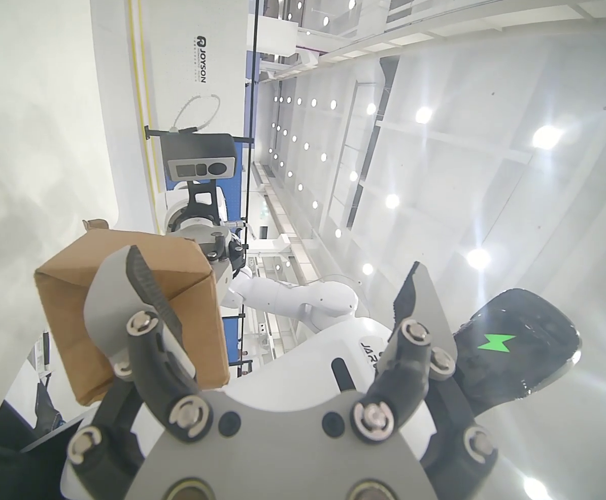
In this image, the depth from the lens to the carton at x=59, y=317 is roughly 11 centimetres.
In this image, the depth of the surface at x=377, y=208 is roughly 584 centimetres.
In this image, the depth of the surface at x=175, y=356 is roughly 7 centimetres.
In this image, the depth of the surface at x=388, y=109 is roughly 542 centimetres.
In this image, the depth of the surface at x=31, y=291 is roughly 29 centimetres.
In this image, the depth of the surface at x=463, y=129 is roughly 418 centimetres.
